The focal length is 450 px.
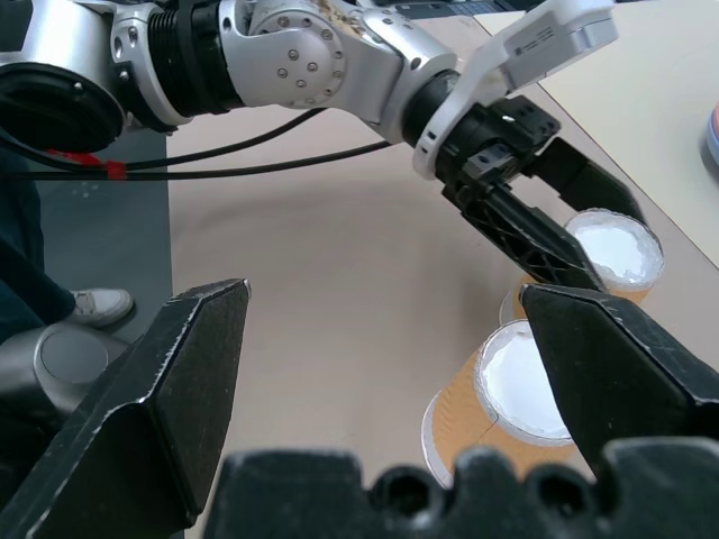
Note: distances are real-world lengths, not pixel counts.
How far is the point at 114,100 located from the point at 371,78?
139mm

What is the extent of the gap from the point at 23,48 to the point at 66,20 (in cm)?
2.7

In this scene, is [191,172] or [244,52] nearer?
[244,52]

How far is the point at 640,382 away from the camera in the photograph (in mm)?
65

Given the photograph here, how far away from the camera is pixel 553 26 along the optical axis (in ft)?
0.60

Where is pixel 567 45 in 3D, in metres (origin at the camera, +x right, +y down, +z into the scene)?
(0.090, -0.095, 0.186)

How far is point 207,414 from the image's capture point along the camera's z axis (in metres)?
0.07

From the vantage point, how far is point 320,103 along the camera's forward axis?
25.7 cm

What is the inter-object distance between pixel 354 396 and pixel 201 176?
209 mm

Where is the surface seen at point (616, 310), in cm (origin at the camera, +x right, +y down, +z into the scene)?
(4.3, 0.7, 7.3)

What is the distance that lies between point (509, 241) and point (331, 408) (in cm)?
12.8

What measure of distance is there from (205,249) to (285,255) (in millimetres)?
56

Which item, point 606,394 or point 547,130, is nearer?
point 606,394

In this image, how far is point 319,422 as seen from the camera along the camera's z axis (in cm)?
23.6

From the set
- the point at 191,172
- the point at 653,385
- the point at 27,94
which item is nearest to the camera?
the point at 653,385

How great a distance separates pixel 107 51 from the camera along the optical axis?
23.6cm

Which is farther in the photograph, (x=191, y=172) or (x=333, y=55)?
(x=191, y=172)

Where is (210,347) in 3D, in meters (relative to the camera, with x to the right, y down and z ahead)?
(-0.024, 0.013, 0.075)

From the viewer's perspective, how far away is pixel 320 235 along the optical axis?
0.32 metres

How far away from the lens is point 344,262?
0.31 m

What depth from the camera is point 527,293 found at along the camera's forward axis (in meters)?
0.10

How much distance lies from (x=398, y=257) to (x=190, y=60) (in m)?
0.17

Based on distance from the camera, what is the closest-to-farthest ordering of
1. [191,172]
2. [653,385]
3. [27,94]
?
[653,385] → [27,94] → [191,172]
